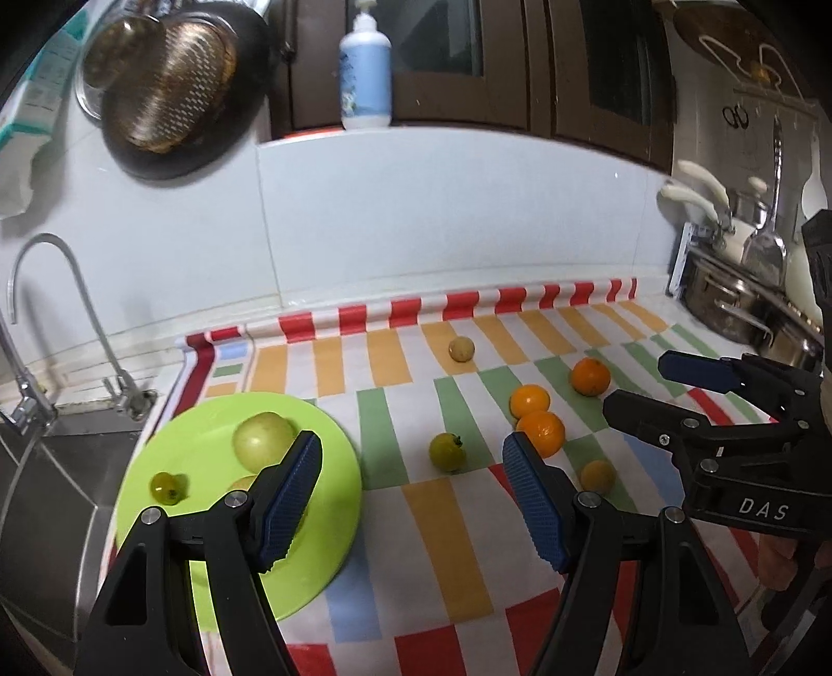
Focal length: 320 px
Operator: From which side of the photo should a sideways-moving cover start so that the large pale green fruit @ x=263, y=440 stays visible longer than the small green fruit @ x=447, y=453, right or left?
Robot: right
Operator: To slide the large pale green fruit @ x=263, y=440 away from the centre of the photo, which side of it should you push on, left or right?
Robot: right
